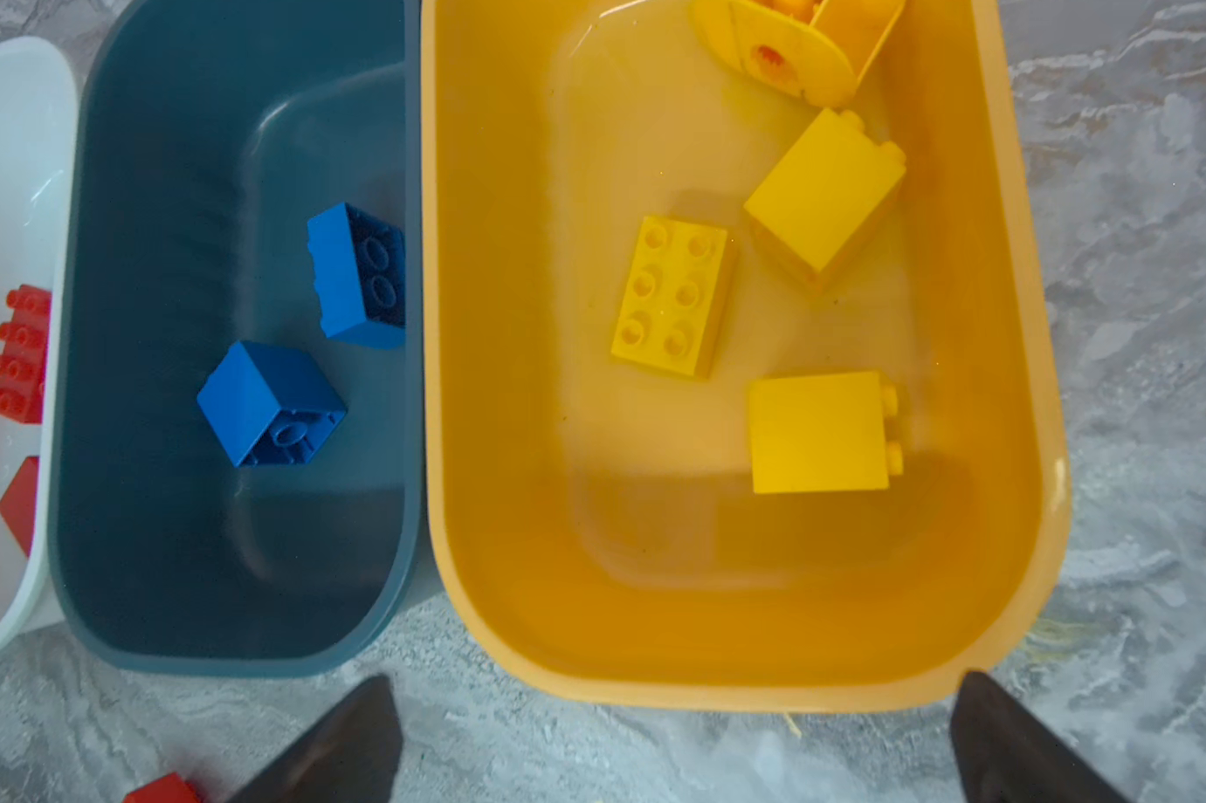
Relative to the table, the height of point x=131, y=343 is 0.046 m.
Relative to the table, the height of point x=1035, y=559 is 0.067 m.
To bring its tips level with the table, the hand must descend 0.118 m.
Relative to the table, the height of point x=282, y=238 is 0.000 m.
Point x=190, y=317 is 0.026 m above the table.
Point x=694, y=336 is 0.023 m above the table.
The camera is 0.213 m above the table.
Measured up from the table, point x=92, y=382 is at 0.058 m.
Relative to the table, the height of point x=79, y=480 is 0.060 m.
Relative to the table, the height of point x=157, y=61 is 0.053 m.
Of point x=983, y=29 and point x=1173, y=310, point x=1173, y=310 is lower.
